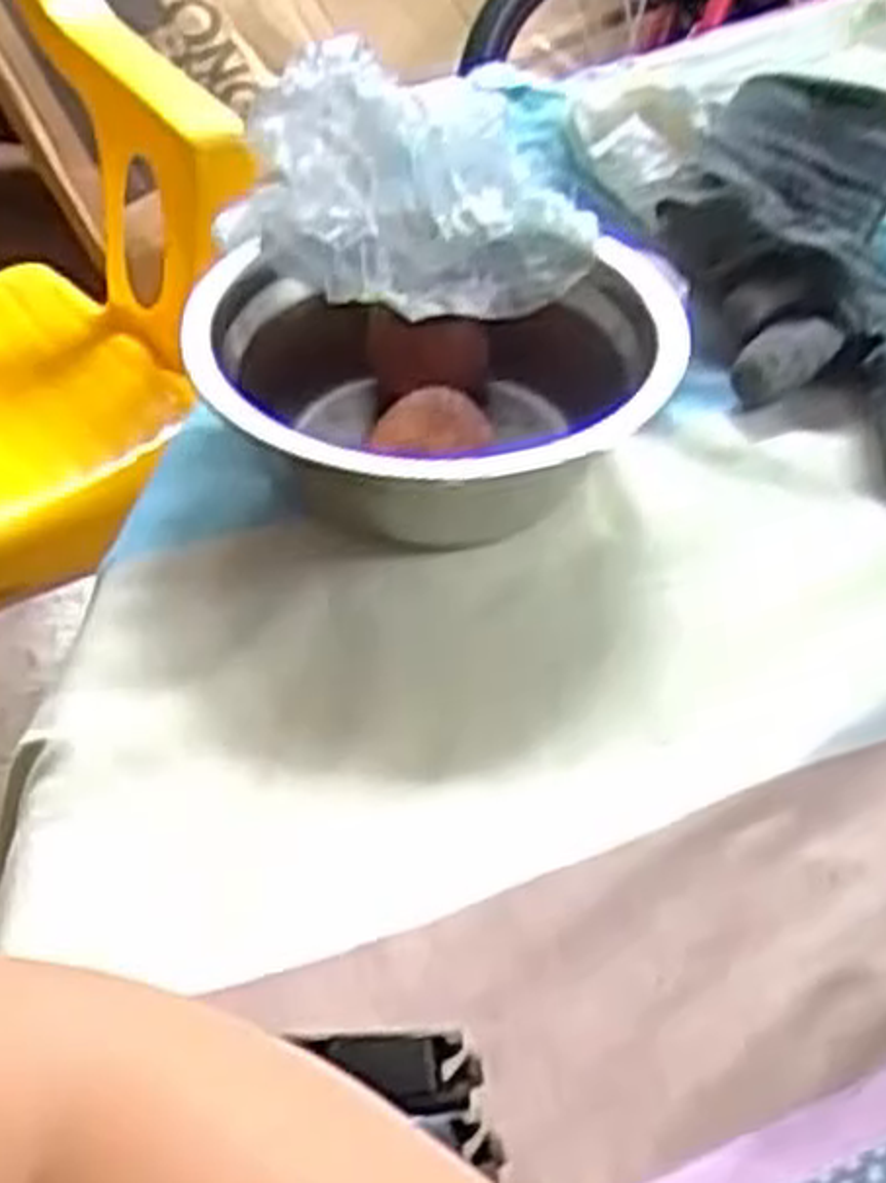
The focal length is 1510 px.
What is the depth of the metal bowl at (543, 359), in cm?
43.3
